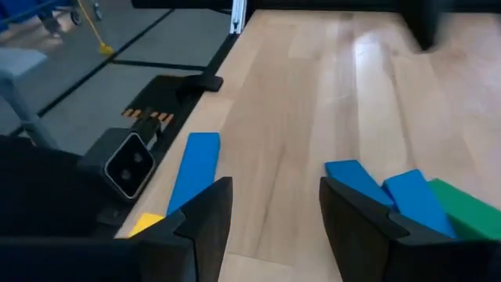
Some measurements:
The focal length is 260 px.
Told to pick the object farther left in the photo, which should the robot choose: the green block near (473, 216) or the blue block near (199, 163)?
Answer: The blue block
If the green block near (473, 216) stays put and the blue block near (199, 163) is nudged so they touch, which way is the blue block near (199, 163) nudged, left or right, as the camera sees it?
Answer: Right
